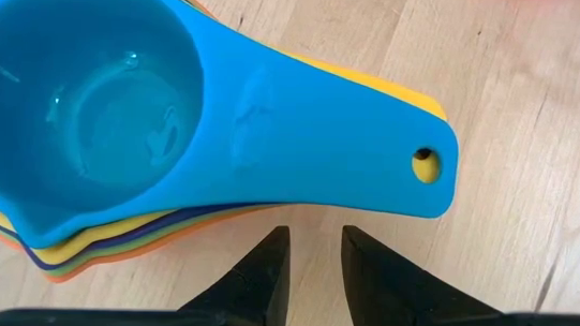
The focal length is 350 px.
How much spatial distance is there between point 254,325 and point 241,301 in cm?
1.1

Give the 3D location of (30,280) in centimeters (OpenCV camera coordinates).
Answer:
(-10.7, 4.8, 13.7)

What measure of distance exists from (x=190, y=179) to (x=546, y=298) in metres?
0.160

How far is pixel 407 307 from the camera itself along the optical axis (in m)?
0.060

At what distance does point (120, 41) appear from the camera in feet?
0.337

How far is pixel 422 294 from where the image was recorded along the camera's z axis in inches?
2.50

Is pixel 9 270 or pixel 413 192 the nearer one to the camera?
pixel 413 192

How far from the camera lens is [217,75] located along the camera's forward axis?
0.293ft

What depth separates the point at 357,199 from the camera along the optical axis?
93 mm

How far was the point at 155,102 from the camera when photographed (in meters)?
0.106

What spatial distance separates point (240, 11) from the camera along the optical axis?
6.47 inches

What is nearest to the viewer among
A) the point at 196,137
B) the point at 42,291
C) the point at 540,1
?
the point at 196,137

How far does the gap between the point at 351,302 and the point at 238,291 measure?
1.66 inches

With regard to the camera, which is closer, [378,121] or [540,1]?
[378,121]

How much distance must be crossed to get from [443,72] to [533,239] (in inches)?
3.35

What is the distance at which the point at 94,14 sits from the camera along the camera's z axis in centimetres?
9.7

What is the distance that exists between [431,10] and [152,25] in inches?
5.23

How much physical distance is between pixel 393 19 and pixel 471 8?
1.53 inches

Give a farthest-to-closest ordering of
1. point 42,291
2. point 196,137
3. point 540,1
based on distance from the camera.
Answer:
1. point 540,1
2. point 42,291
3. point 196,137

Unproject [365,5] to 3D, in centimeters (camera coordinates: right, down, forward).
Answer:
(3.6, -7.4, 16.9)

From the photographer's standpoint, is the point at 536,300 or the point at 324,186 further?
the point at 536,300

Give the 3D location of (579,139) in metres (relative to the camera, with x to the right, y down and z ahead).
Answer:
(0.134, -0.011, 0.163)

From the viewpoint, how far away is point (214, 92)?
0.289ft
